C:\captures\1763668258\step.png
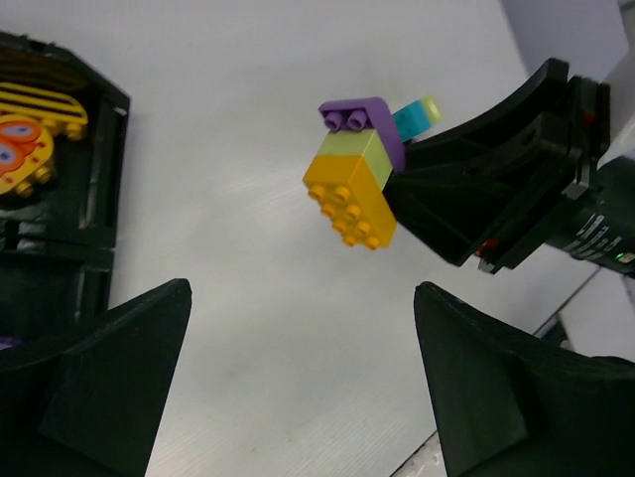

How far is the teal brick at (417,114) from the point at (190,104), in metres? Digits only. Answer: 0.221
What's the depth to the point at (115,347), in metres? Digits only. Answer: 0.095
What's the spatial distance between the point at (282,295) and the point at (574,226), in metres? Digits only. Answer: 0.252
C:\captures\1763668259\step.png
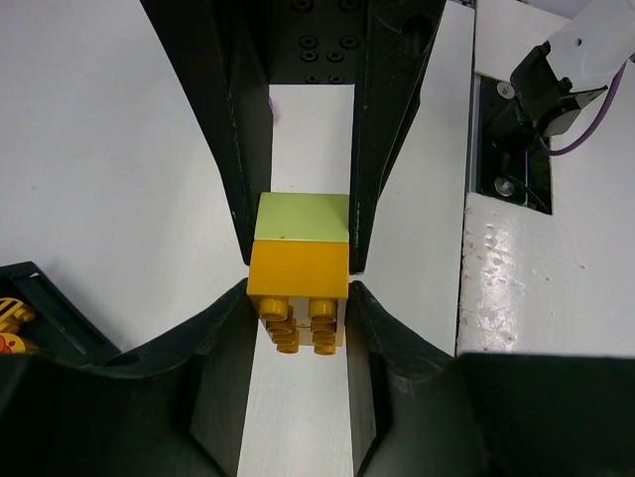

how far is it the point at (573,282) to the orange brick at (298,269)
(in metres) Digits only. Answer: 0.509
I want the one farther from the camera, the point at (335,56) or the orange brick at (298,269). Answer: point at (335,56)
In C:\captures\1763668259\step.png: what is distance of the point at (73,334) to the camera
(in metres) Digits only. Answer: 0.323
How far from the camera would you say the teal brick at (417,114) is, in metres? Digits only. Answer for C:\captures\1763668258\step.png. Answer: 0.393
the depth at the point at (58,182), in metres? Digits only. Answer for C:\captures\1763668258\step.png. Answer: 0.297
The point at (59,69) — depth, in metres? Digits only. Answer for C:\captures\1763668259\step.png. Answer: 0.442
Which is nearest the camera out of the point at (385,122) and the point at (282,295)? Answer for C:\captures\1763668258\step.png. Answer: point at (385,122)
